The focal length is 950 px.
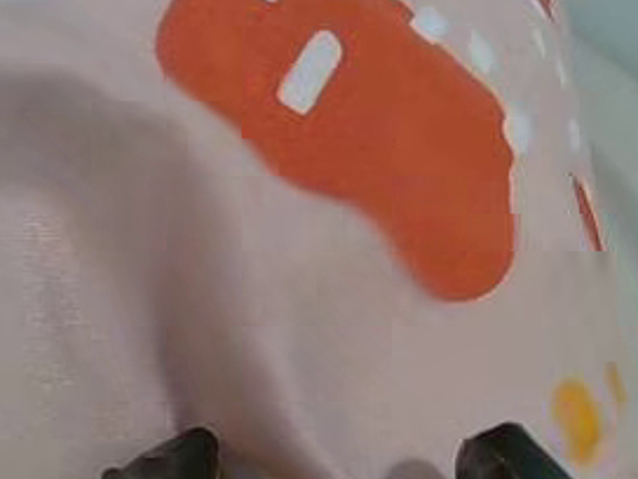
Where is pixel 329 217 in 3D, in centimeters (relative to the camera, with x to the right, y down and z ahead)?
(0.1, -0.3, 12.5)

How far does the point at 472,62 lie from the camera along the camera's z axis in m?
0.180

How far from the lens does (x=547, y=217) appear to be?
0.178 m

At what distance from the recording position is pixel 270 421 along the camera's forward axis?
0.109 meters

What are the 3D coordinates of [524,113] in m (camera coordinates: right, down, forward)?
(0.039, -0.023, 0.189)

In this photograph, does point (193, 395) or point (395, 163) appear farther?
point (395, 163)

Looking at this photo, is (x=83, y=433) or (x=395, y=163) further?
(x=395, y=163)

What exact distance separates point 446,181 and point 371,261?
1.12 inches

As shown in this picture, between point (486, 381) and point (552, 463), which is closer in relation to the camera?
point (552, 463)

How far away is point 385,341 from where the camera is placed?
125 mm

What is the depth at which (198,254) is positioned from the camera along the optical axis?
108 mm

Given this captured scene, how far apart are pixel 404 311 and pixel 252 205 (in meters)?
0.030

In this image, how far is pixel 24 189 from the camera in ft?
0.324

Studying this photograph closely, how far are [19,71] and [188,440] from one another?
0.042 m

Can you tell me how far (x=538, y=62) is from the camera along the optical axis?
21.5cm

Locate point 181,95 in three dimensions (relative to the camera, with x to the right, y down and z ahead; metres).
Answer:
(-0.016, -0.017, 0.113)

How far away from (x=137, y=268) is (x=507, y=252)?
0.073m

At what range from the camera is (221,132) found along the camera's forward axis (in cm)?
11.5

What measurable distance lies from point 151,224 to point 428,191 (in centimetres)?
5.3

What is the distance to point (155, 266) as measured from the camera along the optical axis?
0.354ft

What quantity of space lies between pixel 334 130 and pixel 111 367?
49 mm
